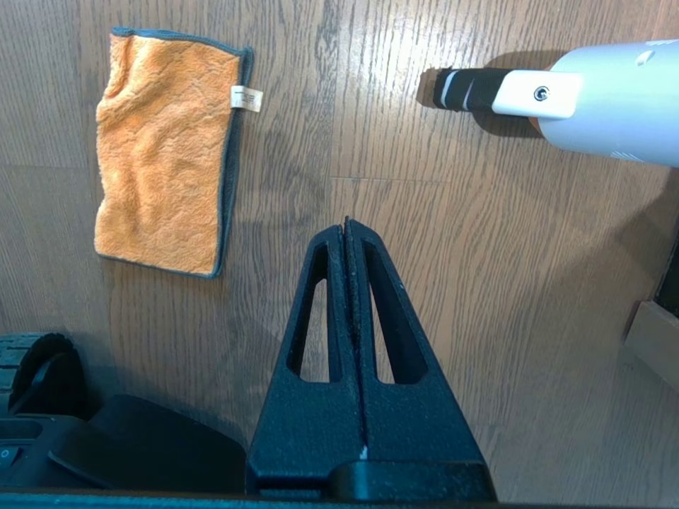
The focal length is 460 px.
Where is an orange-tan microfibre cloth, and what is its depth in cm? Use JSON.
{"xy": [168, 121], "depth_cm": 44.6}
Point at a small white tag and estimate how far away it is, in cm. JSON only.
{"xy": [244, 96], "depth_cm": 43.6}
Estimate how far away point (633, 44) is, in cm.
30.1
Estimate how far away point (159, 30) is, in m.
0.424
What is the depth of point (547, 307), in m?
0.524
